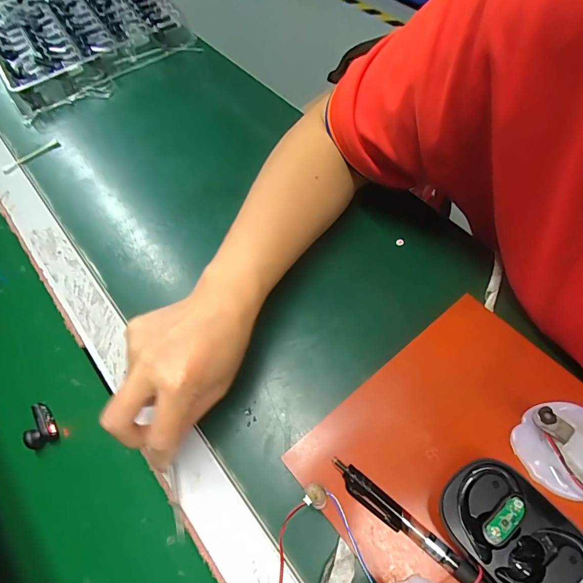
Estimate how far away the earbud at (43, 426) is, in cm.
31.3
